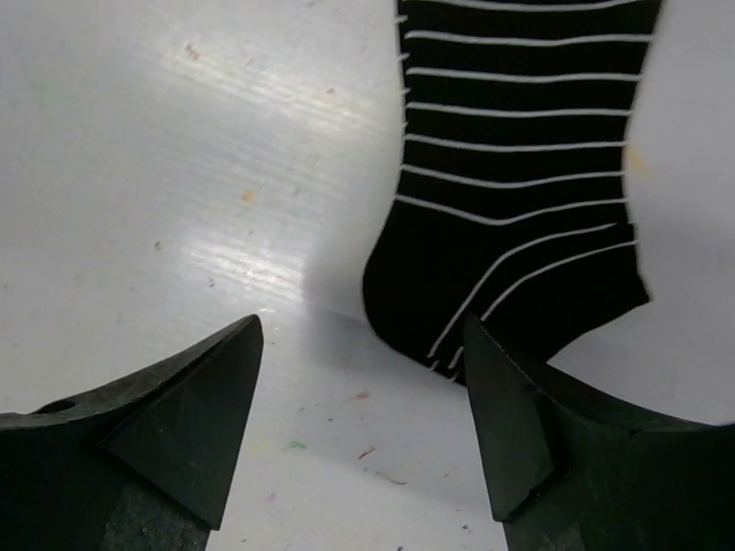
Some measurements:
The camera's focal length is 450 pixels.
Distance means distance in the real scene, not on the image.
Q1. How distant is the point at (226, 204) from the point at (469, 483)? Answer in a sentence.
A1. I'd say 15.2 centimeters.

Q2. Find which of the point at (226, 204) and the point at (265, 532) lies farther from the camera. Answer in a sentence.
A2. I think the point at (265, 532).

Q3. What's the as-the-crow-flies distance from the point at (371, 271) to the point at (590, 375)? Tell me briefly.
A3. About 9.4 centimeters.

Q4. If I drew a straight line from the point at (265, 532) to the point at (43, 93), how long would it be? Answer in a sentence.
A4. It's about 20.7 centimeters.

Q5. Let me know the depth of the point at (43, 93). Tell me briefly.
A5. About 17.2 centimeters.

